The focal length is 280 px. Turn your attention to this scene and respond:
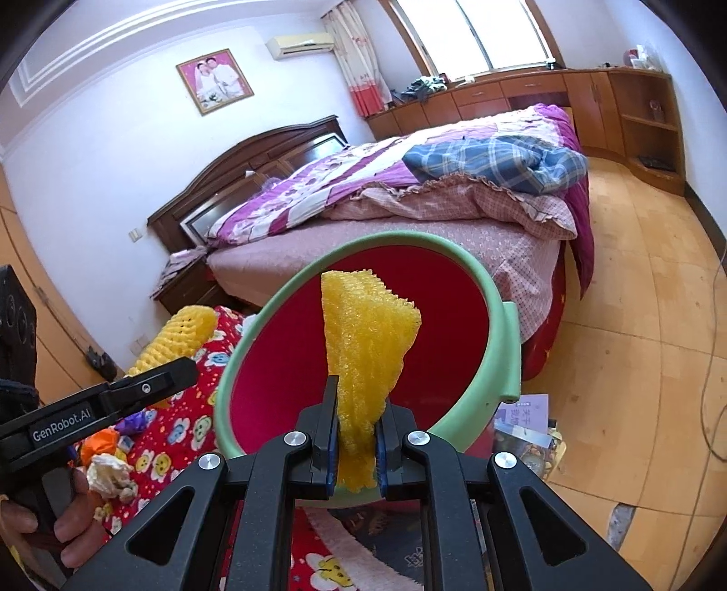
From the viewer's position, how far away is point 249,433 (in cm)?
19.8

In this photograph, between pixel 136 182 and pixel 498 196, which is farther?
pixel 136 182

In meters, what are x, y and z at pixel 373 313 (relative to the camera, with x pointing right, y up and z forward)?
(0.004, -0.001, 0.080)

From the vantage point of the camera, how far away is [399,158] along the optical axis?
1126 mm

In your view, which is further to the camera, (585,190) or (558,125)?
(558,125)

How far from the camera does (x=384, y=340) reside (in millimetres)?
81

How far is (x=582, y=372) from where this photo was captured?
0.578 m

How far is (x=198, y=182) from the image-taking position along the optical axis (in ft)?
5.798

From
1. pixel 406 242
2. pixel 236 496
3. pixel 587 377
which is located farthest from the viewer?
pixel 587 377

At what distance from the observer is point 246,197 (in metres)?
1.963

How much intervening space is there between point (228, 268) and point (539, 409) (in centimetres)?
145.0

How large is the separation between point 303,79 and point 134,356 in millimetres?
3049

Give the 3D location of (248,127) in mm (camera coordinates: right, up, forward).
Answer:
(-961, 1626, 1960)

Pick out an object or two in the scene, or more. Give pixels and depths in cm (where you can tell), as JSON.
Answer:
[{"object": "wooden floor", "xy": [636, 364]}, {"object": "basin", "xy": [505, 337], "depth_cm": 14.7}]

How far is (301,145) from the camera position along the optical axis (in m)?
2.305

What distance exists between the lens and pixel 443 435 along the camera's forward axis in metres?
0.116

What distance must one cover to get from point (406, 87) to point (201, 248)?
2.805m

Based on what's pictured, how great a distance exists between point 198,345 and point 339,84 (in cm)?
349.7
